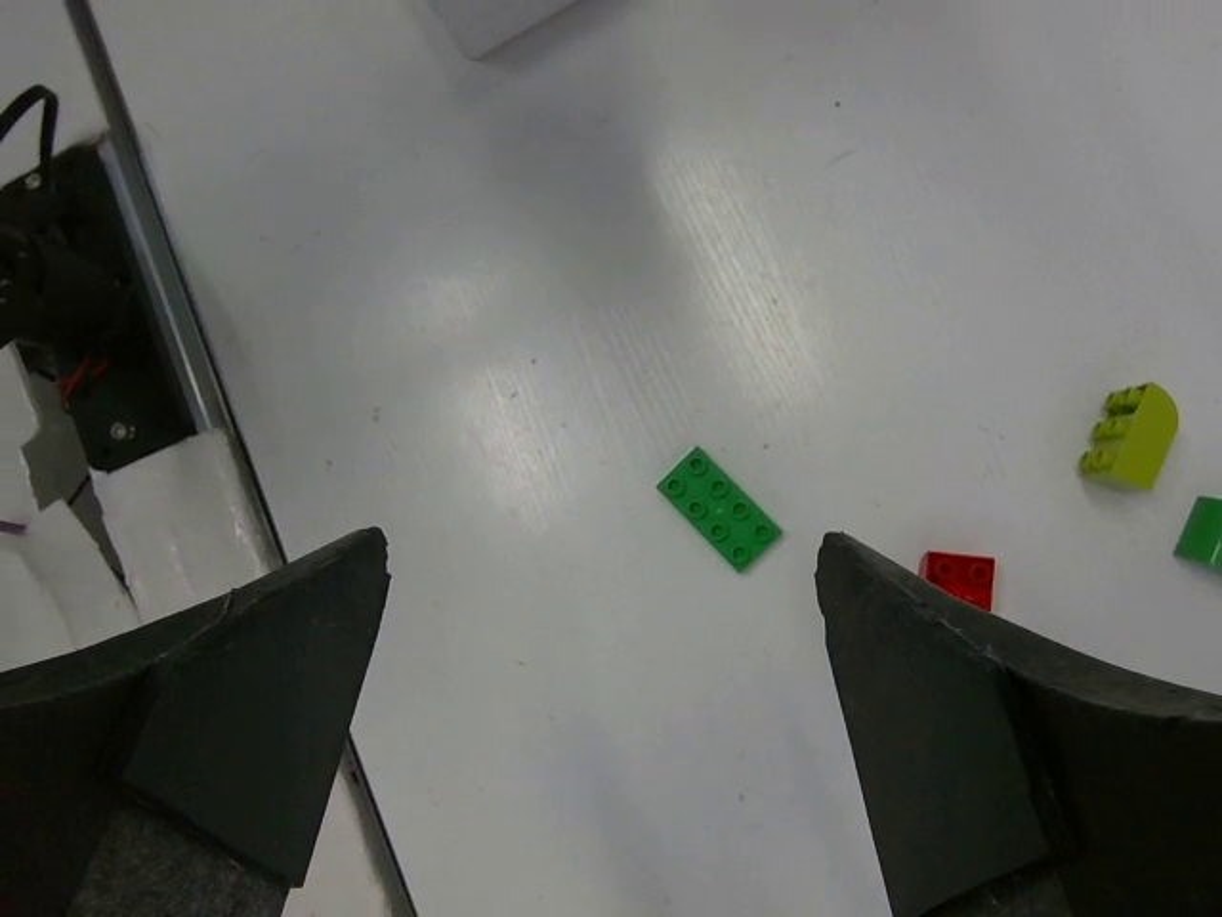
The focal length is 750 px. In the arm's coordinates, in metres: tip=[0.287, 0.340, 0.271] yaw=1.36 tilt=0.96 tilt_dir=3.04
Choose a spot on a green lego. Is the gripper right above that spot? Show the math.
Green lego: pixel (701, 491)
Where the gripper would land: (695, 525)
Offset right in the image ≈ 0.003 m
Offset up in the image ≈ 0.017 m
Image right, in the arm's axes = (cos(yaw), sin(yaw)) = (cos(1.36), sin(1.36)) = (0.209, 0.978)
Image up, in the arm's axes = (-sin(yaw), cos(yaw)) = (-0.978, 0.209)
Move = offset right * image right + offset up * image up = 0.003 * (0.209, 0.978) + 0.017 * (-0.978, 0.209) = (-0.016, 0.006) m
Target = tip + move = (0.287, 0.340) + (-0.016, 0.006) = (0.271, 0.346) m
Distance to move = sqrt((-0.016)^2 + 0.006^2) = 0.017 m
Lined up (within 0.02 m)? 0.017 < 0.02, so yes
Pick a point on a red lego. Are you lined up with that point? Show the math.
Red lego: pixel (965, 574)
Where the gripper would land: (695, 525)
Offset right in the image ≈ 0.133 m
Offset up in the image ≈ -0.024 m
Image right, in the arm's axes = (cos(yaw), sin(yaw)) = (cos(1.36), sin(1.36)) = (0.209, 0.978)
Image up, in the arm's axes = (-sin(yaw), cos(yaw)) = (-0.978, 0.209)
Move = offset right * image right + offset up * image up = 0.133 * (0.209, 0.978) + (-0.024) * (-0.978, 0.209) = (0.051, 0.125) m
Target = tip + move = (0.287, 0.340) + (0.051, 0.125) = (0.338, 0.465) m
Distance to move = sqrt(0.051^2 + 0.125^2) = 0.135 m
Lined up (within 0.02 m)? 0.135 >= 0.02, so no
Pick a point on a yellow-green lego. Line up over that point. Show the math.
Yellow-green lego: pixel (1131, 440)
Where the gripper would land: (695, 525)
Offset right in the image ≈ 0.204 m
Offset up in the image ≈ 0.040 m
Image right, in the arm's axes = (cos(yaw), sin(yaw)) = (cos(1.36), sin(1.36)) = (0.209, 0.978)
Image up, in the arm's axes = (-sin(yaw), cos(yaw)) = (-0.978, 0.209)
Move = offset right * image right + offset up * image up = 0.204 * (0.209, 0.978) + 0.040 * (-0.978, 0.209) = (0.004, 0.208) m
Target = tip + move = (0.287, 0.340) + (0.004, 0.208) = (0.291, 0.548) m
Distance to move = sqrt(0.004^2 + 0.208^2) = 0.208 m
Lined up to begin with (within 0.02 m)? 0.208 >= 0.02, so no
